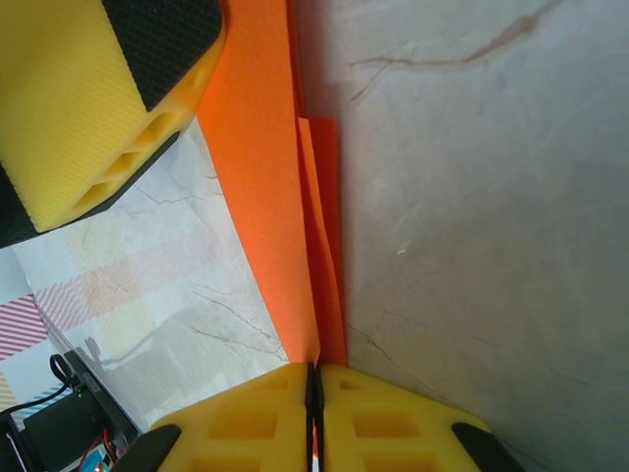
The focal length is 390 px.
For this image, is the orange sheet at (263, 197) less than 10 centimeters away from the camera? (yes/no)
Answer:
Yes
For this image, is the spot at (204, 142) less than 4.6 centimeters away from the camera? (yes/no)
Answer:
No
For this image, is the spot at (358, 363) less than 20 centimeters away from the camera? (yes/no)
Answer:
Yes
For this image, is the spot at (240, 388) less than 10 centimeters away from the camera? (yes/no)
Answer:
Yes
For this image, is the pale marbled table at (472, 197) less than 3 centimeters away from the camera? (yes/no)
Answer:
No
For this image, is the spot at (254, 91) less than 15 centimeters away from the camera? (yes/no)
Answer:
Yes
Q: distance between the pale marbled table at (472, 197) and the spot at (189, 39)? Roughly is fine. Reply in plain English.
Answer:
It comes to 5 centimeters.
